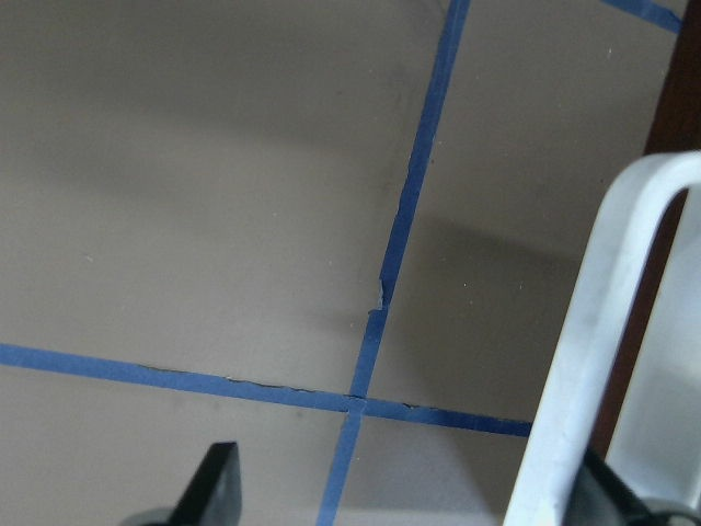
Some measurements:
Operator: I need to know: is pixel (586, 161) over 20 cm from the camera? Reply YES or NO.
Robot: YES
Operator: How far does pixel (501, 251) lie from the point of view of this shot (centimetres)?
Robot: Pixel (501, 251) sits about 28.1 cm away.
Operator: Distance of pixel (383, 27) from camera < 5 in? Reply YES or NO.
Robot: NO
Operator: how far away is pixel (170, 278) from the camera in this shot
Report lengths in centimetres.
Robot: Roughly 24.5 cm from the viewpoint.
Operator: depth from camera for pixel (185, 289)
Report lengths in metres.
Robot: It's roughly 0.247 m from the lens.
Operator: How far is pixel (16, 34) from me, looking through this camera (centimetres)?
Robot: It's about 21.2 cm away.
